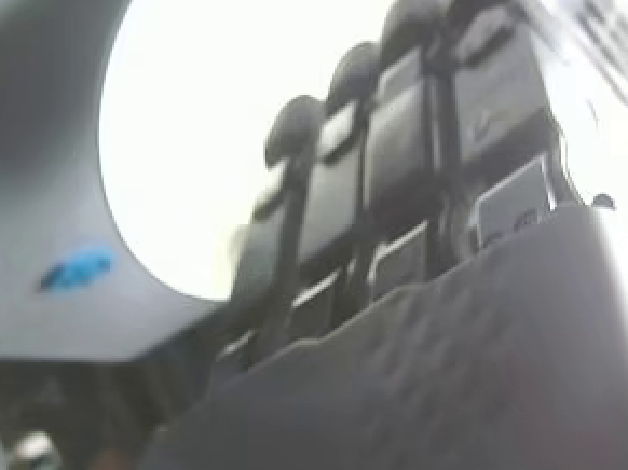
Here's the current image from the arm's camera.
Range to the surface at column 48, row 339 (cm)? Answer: 65.8
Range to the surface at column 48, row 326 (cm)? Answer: 62.2
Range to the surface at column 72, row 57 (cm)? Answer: 30.5
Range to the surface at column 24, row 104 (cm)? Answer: 31.7
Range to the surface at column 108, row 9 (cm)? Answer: 29.1
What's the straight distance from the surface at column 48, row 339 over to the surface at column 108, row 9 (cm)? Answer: 44.5
